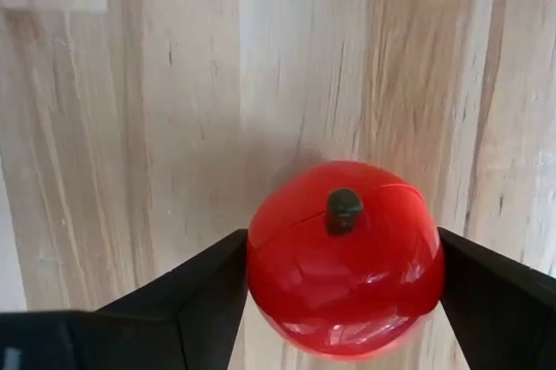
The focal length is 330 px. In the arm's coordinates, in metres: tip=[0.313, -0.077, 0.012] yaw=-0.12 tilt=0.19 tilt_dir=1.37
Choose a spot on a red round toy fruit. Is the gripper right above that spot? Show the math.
Red round toy fruit: at (343, 256)
Spot straight below the gripper: (343, 243)
Error right in the picture ≈ -0.003 m
Error up in the picture ≈ 0.008 m, after correcting for the viewing angle (in raw pixels, the point is below the landing spot)
Picture right, in the arm's axes = (cos(yaw), sin(yaw)) = (cos(-0.12), sin(-0.12)) = (0.993, -0.120)
Picture up, in the arm's axes = (-sin(yaw), cos(yaw)) = (0.120, 0.993)
Move = error right × picture right + error up × picture up = -0.003 × (0.993, -0.120) + 0.008 × (0.120, 0.993) = (-0.002, 0.008) m
Target = tip + move = (0.313, -0.077) + (-0.002, 0.008) = (0.311, -0.069) m
Length of the move = √((-0.002)² + 0.008²) = 0.008 m
Lined up (within 0.02 m)? 0.008 < 0.02, so yes
